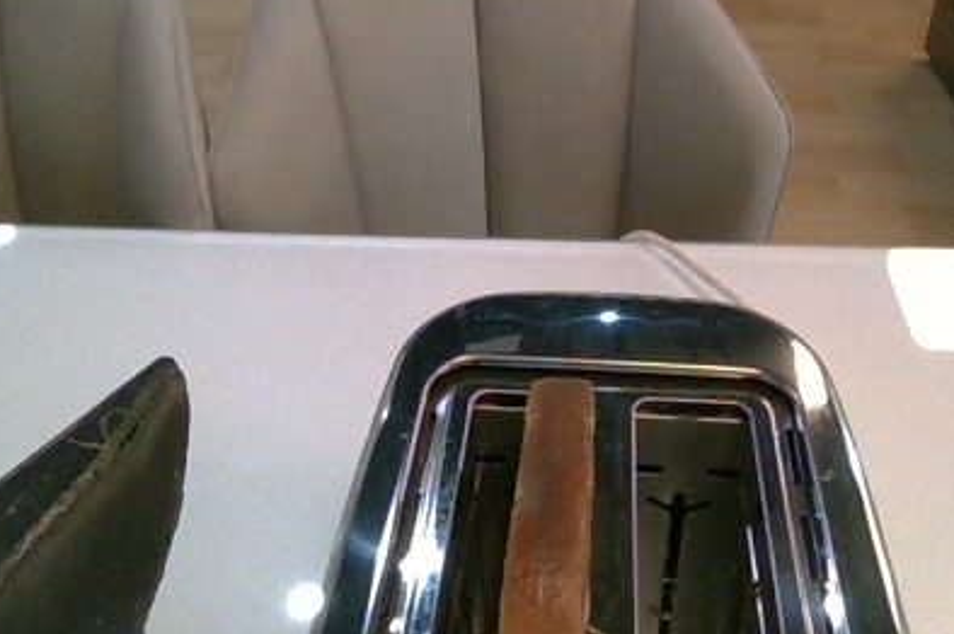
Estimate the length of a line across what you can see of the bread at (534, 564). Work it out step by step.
Physical span ≈ 1.9 cm
Endpoints: (503, 562), (590, 570)
Span in the image = √((590 - 503)² + (570 - 562)²) = 87 px
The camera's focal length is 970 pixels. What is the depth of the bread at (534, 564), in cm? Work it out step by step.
Depth = focal length × physical span / span in the image = 970 × 1.9 / 87 = 21.2 cm
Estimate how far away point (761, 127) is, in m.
0.816
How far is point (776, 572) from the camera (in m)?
0.256
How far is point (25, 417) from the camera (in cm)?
57.8
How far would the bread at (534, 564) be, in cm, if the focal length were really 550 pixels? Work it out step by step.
Depth = focal length × physical span / span in the image = 550 × 1.9 / 87 = 12.0 cm
